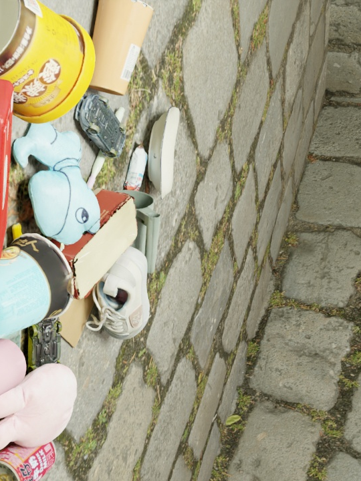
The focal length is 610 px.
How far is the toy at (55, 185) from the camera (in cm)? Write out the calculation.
Endpoints: (33, 123), (74, 243)
Physical span ≈ 16.2 cm
Span in pixels = √((74 - 33)² + (243 - 123)²) = 127 px
Depth = focal length × physical span / span in pixels = 610 × 16.2 / 127 = 77.8 cm
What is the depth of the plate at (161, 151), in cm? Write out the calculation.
Endpoints: (170, 107), (161, 196)
Physical span ≈ 16.4 cm
Span in pixels = √((170 - 161)² + (196 - 107)²) = 89 px
Depth = focal length × physical span / span in pixels = 610 × 16.4 / 89 = 112.4 cm
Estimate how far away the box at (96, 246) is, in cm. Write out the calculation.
Endpoints: (132, 198), (74, 297)
Physical span ≈ 16.6 cm
Span in pixels = √((132 - 74)² + (297 - 198)²) = 115 px
Depth = focal length × physical span / span in pixels = 610 × 16.6 / 115 = 88.1 cm
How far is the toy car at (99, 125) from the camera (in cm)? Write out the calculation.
Endpoints: (80, 100), (121, 152)
Physical span ≈ 9.7 cm
Span in pixels = √((121 - 80)² + (152 - 100)²) = 66 px
Depth = focal length × physical span / span in pixels = 610 × 9.7 / 66 = 89.7 cm
